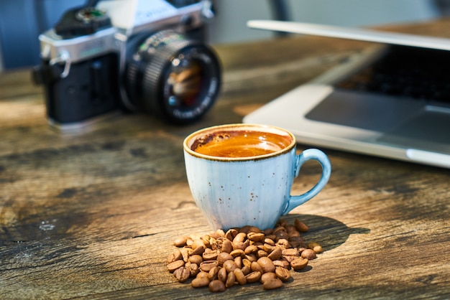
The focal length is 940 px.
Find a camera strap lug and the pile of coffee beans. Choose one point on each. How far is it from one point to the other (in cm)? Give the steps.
Camera strap lug: at (64, 60), depth ≈ 75.0 cm
Pile of coffee beans: at (242, 256), depth ≈ 54.2 cm
Gap across the image ≈ 19.3 cm
Depth gap = 75.0 - 54.2 = 20.8 cm
Straight-line distance = sqrt(gap across the image^2 + depth gap^2) = sqrt(19.3^2 + 20.8^2) = 28.4 cm
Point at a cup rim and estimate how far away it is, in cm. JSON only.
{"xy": [239, 125], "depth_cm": 59.4}
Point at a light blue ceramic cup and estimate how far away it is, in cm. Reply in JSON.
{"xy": [248, 180], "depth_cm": 55.2}
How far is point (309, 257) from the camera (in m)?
0.547
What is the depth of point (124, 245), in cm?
57.8
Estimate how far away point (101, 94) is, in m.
0.803
